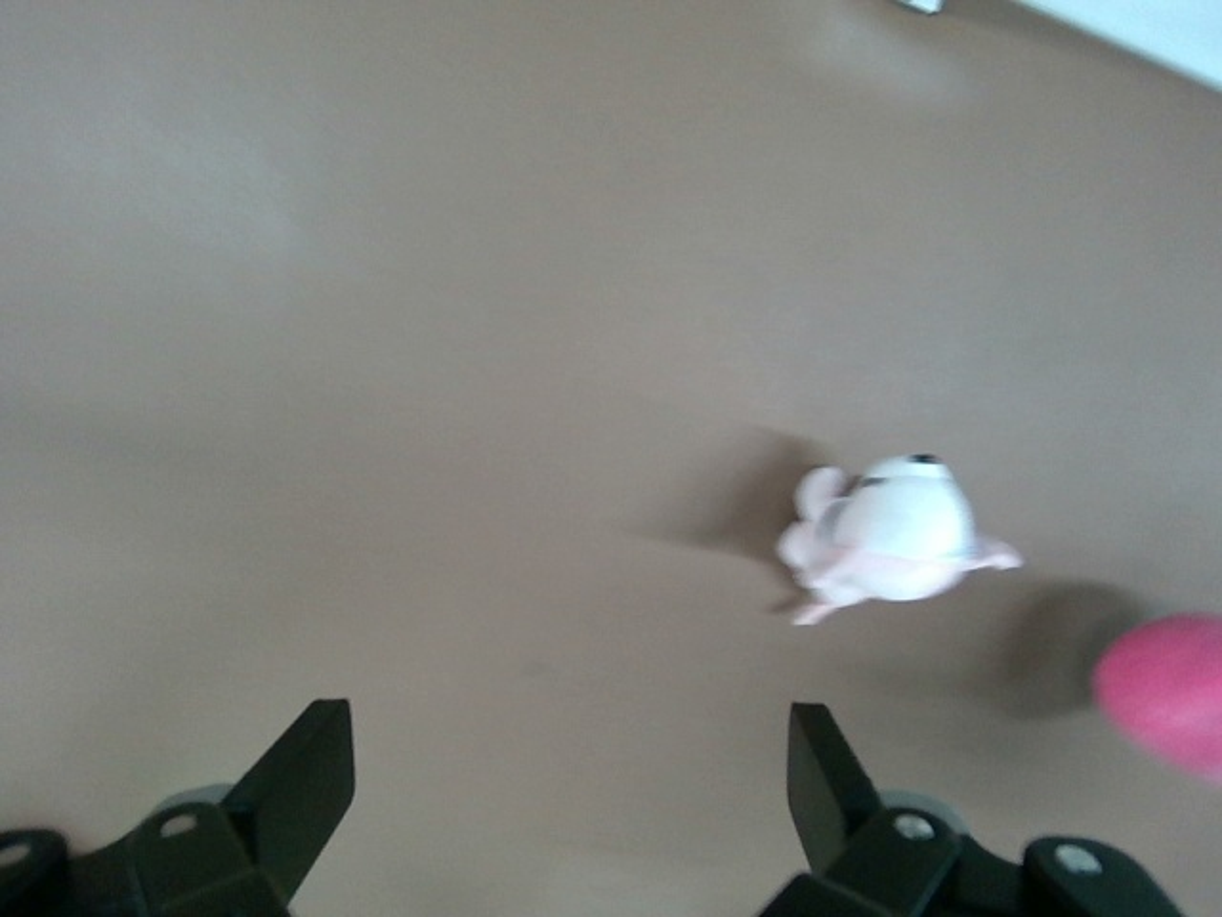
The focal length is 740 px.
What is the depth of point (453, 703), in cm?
66.8
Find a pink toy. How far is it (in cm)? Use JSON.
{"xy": [1169, 692], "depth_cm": 67.2}
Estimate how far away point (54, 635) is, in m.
0.606
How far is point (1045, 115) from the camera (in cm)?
64.7
